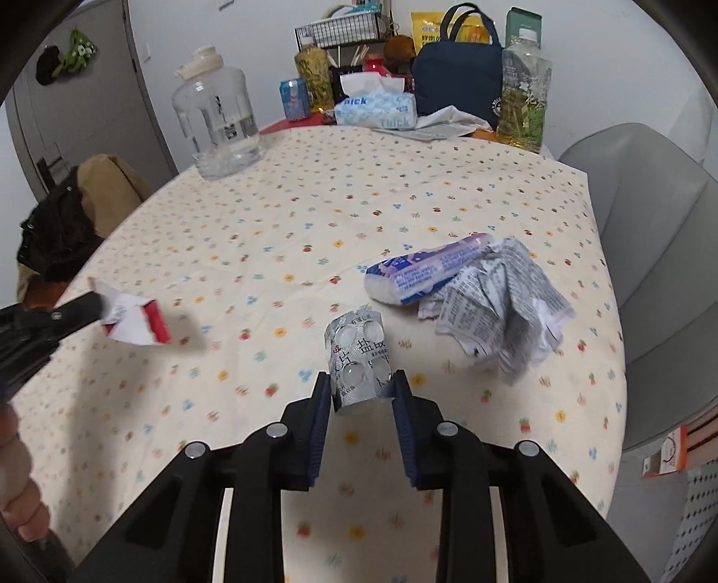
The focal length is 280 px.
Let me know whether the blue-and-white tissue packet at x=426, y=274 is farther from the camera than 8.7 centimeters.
yes
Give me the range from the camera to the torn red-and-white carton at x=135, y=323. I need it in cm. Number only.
13.5
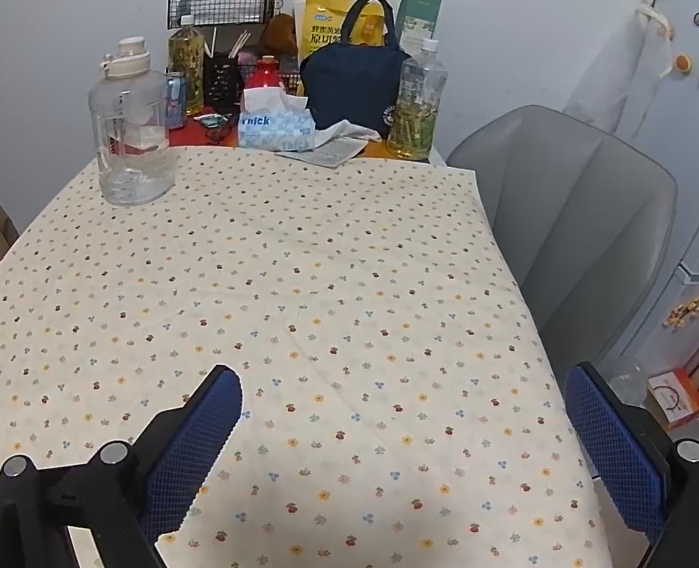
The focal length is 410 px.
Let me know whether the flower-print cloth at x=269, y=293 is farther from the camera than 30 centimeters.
yes
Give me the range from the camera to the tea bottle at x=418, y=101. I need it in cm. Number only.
66.8
